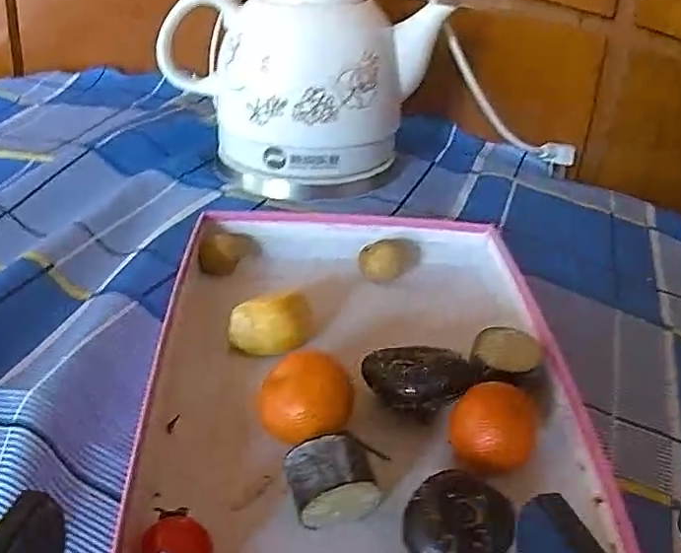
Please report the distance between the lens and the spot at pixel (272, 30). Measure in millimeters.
About 422 millimeters.
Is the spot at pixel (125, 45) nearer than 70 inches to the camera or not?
Yes.
